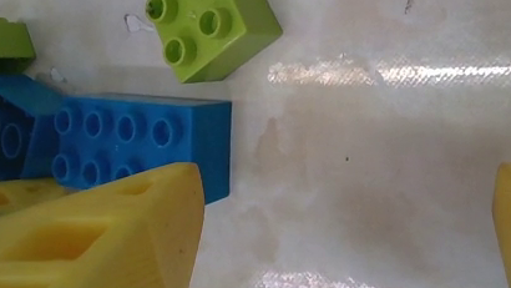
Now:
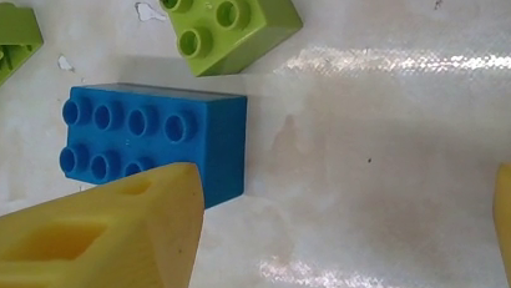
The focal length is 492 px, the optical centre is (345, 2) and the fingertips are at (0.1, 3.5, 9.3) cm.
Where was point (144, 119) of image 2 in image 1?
[133, 125]
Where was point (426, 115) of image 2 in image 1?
[399, 114]
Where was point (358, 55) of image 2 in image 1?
[334, 59]
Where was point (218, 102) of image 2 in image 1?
[203, 107]
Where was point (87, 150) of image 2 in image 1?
[79, 156]
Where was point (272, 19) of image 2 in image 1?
[252, 26]
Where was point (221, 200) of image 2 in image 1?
[207, 201]
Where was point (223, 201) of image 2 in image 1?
[210, 202]
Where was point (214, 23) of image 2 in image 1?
[198, 31]
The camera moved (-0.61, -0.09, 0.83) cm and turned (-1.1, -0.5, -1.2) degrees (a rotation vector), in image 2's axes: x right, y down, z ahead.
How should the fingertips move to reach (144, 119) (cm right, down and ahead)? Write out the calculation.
In image 1: (133, 125)
Lens distortion: small
Corrected for the turn = (133, 125) rotated by (1.1, 0.5, 1.2) degrees = (137, 110)
Disparity in y = 110 - 119 = -9 px, too small to triangulate
Estimated depth: about 14.9 cm
Right of the camera = (x - centre x) * depth / focal length = (144 - 345) * 14.9 / 492 = -6.1 cm
Down from the camera = (y - centre y) * depth / focal length = (119 - 2) * 14.9 / 492 = 3.5 cm
Offset = (right, down, depth) - fingertips = (-6.1, 3.5, 14.9) - (0.1, 3.5, 9.3) = (-6.2, 0.0, 5.6) cm
Would closing now pinch that exact spot? no
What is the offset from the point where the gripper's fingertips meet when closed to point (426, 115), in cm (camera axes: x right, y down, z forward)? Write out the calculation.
In image 1: (399, 114)
Lens distortion: small
Corrected for the turn = (399, 114) rotated by (1.1, 0.5, 1.2) degrees = (401, 105)
Disparity in x = 401 - 426 = -25 px
Pixels from centre = 401 - 345 = 56 px
Depth = (focal length * move right - pixels from centre * move ahead) / disparity = (492 * (-0.61) - 56 * 0.83) / (-25) = (-300.12 - 46.48) / (-25) = -346.6 / (-25) = 13.9 cm
Right of the camera = (x - centre x) * depth / focal length = (426 - 345) * 13.9 / 492 = 2.3 cm
Down from the camera = (y - centre y) * depth / focal length = (115 - 2) * 13.9 / 492 = 3.2 cm
Offset = (right, down, depth) - fingertips = (2.3, 3.2, 13.9) - (0.1, 3.5, 9.3) = (2.2, -0.3, 4.6) cm
Would closing now pinch that exact spot? no
